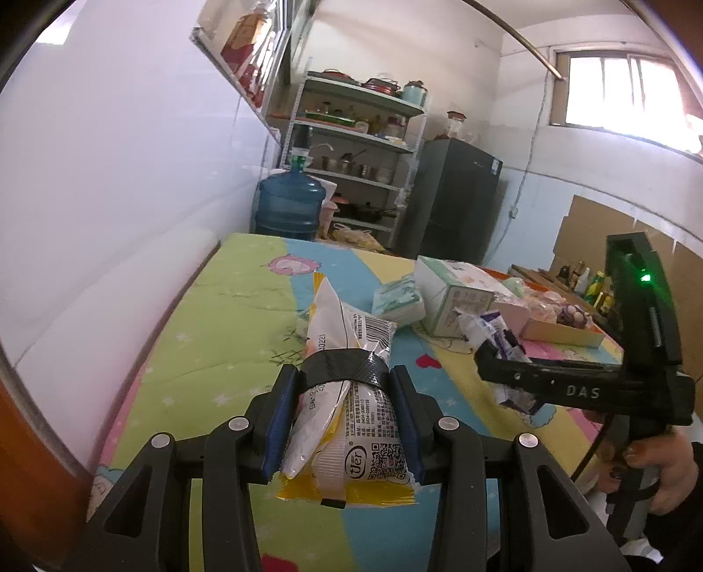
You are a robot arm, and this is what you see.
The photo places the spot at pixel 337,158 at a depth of 2.10 meters.
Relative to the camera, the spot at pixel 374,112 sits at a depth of 1.97 meters.
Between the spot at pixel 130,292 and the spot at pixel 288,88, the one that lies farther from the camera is the spot at pixel 288,88.
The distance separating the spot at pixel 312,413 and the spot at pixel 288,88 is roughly 2.49 meters.
